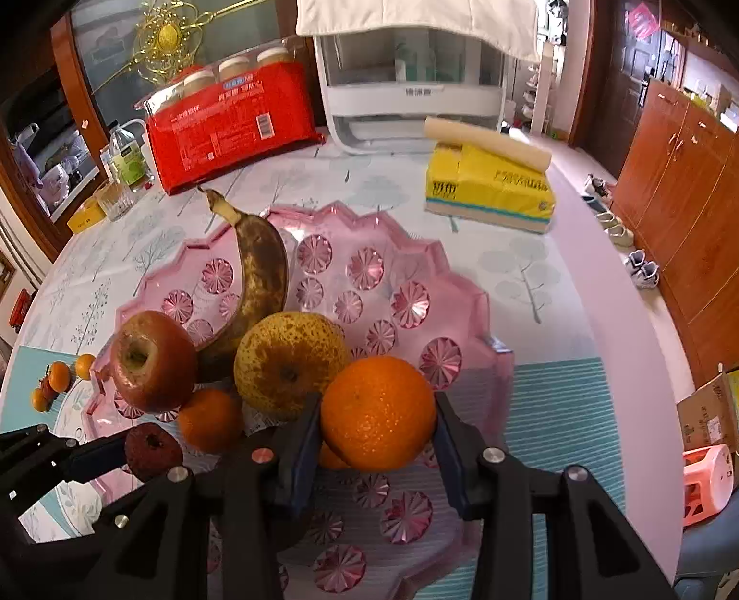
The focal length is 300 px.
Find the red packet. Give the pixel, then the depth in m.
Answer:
[232,127], 0.373 m

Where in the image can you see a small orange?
(210, 420)

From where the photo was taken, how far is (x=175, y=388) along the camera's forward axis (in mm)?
137

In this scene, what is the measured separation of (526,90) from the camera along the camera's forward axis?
2.009m

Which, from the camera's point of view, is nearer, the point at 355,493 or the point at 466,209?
the point at 355,493

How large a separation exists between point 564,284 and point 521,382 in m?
0.115

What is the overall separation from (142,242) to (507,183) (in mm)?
496

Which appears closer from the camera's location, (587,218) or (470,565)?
(470,565)

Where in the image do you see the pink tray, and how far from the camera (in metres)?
(472, 300), 0.149 metres

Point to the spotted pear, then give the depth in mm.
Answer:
[289, 362], 147 mm

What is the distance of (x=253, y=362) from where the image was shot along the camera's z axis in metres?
0.143

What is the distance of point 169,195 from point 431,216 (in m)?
0.464

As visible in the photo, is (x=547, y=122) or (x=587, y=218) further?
(x=547, y=122)

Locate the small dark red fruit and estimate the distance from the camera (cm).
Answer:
[152, 451], 9.5 cm

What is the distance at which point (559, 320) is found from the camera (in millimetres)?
209

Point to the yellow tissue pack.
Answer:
(491,194)

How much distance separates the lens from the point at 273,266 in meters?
0.193

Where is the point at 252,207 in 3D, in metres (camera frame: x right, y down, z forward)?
(-0.151, -0.121, 0.346)

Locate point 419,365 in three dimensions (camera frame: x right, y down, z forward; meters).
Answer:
(0.029, 0.038, 0.165)

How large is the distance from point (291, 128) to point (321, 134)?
60 mm

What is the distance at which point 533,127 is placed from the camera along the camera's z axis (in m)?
2.193

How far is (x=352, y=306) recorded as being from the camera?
0.674 feet

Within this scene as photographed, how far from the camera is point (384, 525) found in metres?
0.109
